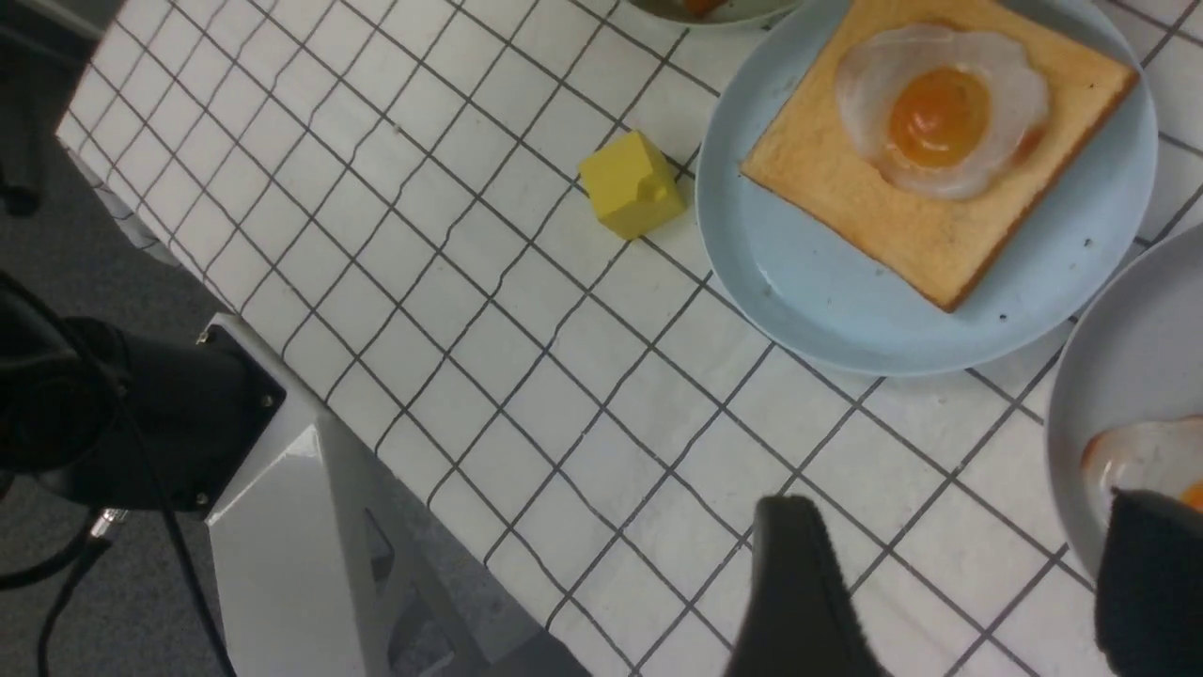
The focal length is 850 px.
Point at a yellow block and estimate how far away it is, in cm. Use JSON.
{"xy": [628, 181], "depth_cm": 41.0}
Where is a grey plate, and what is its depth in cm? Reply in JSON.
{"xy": [1130, 377], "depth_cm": 33.1}
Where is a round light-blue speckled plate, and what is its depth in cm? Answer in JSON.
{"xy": [837, 308], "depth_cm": 38.8}
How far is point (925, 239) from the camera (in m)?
0.360
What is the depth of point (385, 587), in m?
0.561
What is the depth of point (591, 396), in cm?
43.4
